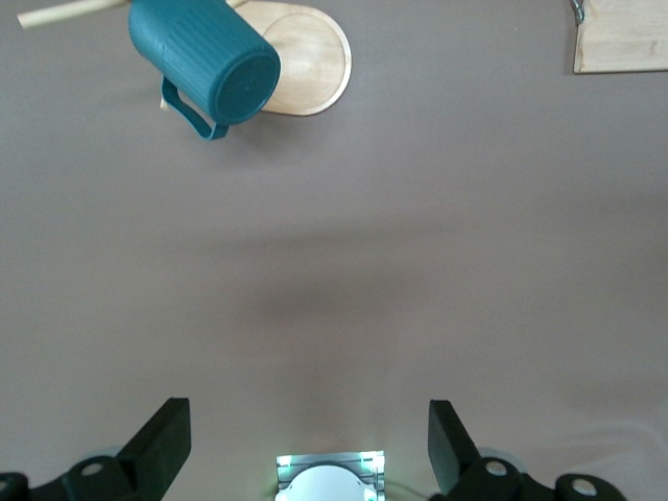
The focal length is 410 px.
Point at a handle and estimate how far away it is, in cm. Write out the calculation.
Location: (210, 133)
Opposite edges: (162, 91), (222, 137)
Apparent size = √((222 − 162)² + (137 − 91)²) = 76 px
Physical size ≈ 7.2 cm
Depth = focal length × physical size / apparent size = 410 × 7.2 / 76 = 38.8 cm
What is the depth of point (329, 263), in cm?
62.9
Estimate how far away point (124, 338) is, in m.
0.65
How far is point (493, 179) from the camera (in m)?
0.60
